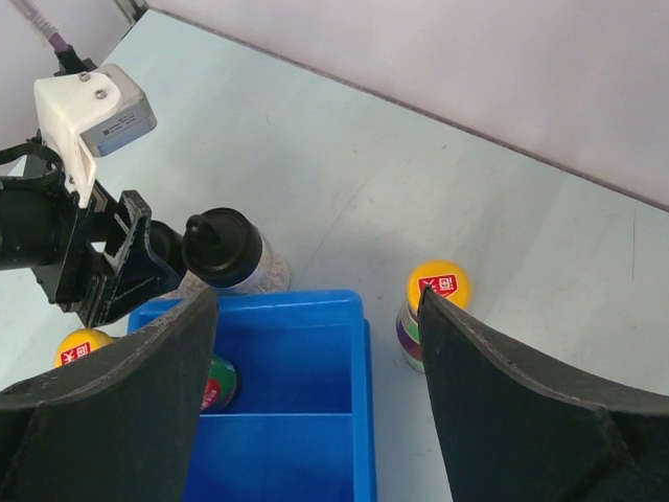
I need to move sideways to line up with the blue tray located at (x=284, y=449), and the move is 3 cm to the left.
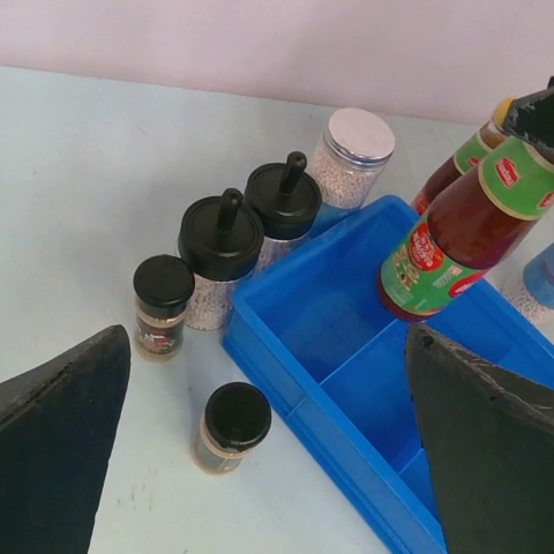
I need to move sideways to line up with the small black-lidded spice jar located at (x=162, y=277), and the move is 7 cm to the left.
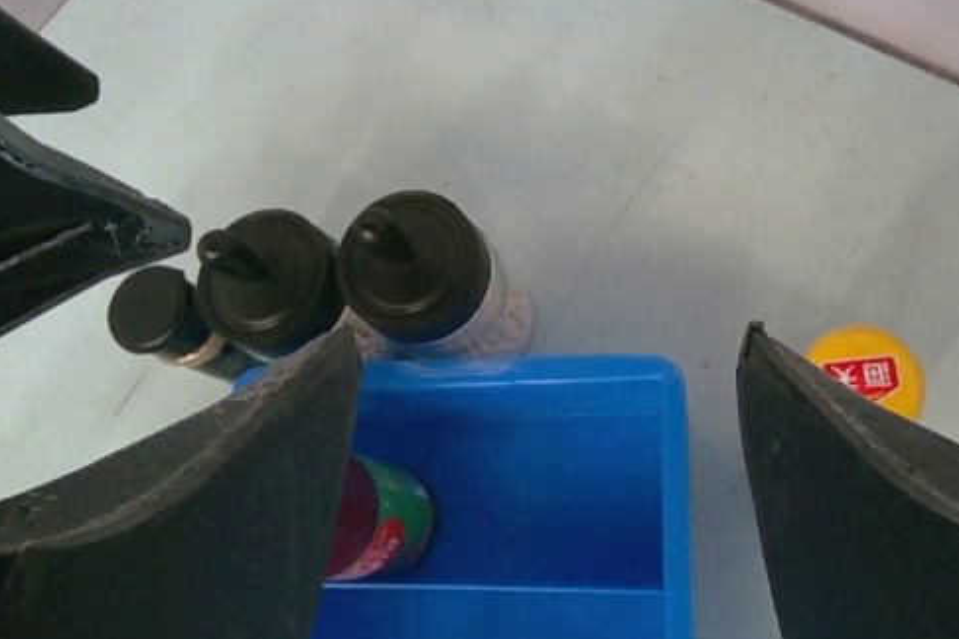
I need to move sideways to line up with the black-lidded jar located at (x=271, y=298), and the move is 12 cm to the left.
